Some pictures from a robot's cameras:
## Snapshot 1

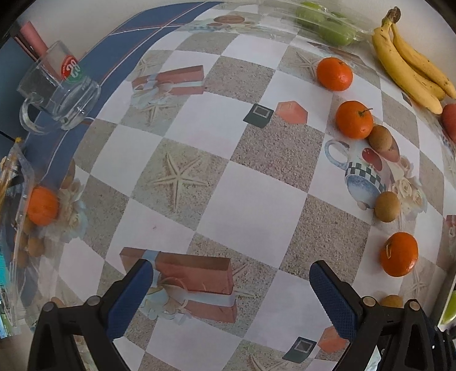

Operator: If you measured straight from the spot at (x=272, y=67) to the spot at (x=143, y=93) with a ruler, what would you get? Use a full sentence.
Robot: distance from the spot at (x=272, y=67) to the spot at (x=143, y=93) is roughly 147mm
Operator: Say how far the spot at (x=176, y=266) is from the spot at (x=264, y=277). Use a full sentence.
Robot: Measured in 3D, the distance from the spot at (x=176, y=266) to the spot at (x=264, y=277) is 66mm.
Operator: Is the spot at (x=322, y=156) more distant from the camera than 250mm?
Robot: Nope.
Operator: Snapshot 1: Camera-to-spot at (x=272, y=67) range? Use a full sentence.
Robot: The estimated depth of the spot at (x=272, y=67) from the camera is 176mm.
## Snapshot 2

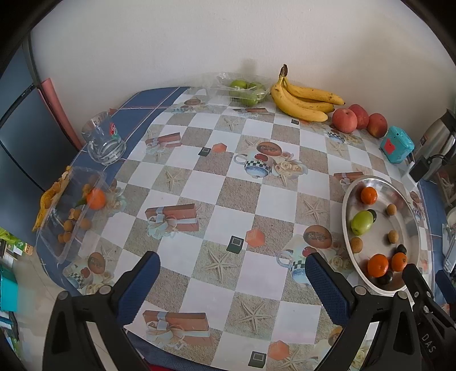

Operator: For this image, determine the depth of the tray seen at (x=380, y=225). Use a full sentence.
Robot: The tray seen at (x=380, y=225) appears at a camera distance of 253mm.
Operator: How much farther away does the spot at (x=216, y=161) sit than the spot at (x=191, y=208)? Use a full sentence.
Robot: Relative to the spot at (x=191, y=208), the spot at (x=216, y=161) is further back by 50mm.
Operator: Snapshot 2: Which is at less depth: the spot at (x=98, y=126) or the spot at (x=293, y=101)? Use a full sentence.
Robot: Comparing the spot at (x=98, y=126) and the spot at (x=293, y=101), the smaller distance from the camera belongs to the spot at (x=98, y=126).
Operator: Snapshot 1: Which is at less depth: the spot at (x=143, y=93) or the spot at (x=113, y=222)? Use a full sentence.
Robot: Between the spot at (x=143, y=93) and the spot at (x=113, y=222), the one more in the foreground is the spot at (x=113, y=222).
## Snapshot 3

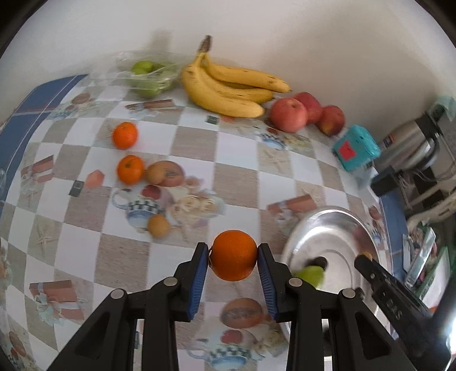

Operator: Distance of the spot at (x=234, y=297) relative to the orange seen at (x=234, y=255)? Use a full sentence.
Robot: The vector from the orange seen at (x=234, y=255) to the spot at (x=234, y=297) has a length of 107mm.
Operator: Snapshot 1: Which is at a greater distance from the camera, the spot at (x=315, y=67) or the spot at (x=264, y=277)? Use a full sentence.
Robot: Measured from the camera, the farther of the spot at (x=315, y=67) and the spot at (x=264, y=277) is the spot at (x=315, y=67).
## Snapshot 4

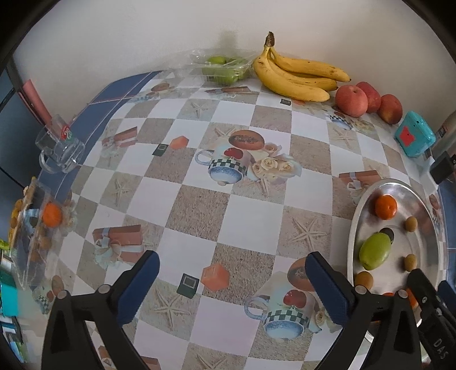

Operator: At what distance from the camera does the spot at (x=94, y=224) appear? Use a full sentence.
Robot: Along the camera's viewing axis, the spot at (x=94, y=224) is 206mm out.
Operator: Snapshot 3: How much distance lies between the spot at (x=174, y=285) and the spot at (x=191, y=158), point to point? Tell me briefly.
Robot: The spot at (x=174, y=285) and the spot at (x=191, y=158) are 203mm apart.
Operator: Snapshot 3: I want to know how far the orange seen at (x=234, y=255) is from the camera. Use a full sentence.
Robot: Along the camera's viewing axis, the orange seen at (x=234, y=255) is 111mm out.
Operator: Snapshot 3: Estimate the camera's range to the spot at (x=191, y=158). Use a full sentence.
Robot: Looking through the camera, the spot at (x=191, y=158) is about 253mm away.
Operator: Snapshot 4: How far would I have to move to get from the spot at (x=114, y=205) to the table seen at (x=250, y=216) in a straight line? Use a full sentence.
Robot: The straight-line distance between the spot at (x=114, y=205) and the table seen at (x=250, y=216) is 196mm.
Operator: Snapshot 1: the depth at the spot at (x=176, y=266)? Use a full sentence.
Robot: Seen from the camera, the spot at (x=176, y=266) lies at a depth of 128mm.
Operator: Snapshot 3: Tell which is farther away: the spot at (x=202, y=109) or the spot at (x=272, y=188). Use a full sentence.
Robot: In terms of distance to the camera, between the spot at (x=202, y=109) and the spot at (x=272, y=188) the larger belongs to the spot at (x=202, y=109).
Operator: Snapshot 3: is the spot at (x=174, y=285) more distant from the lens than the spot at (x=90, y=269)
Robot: Nope.
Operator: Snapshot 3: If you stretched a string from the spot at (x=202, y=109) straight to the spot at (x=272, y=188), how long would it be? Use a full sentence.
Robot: In the real scene, the spot at (x=202, y=109) and the spot at (x=272, y=188) are separated by 191mm, point to point.
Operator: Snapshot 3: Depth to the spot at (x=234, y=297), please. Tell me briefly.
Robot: The camera is separated from the spot at (x=234, y=297) by 179mm.
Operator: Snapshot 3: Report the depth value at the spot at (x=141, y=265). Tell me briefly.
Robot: The depth of the spot at (x=141, y=265) is 171mm.
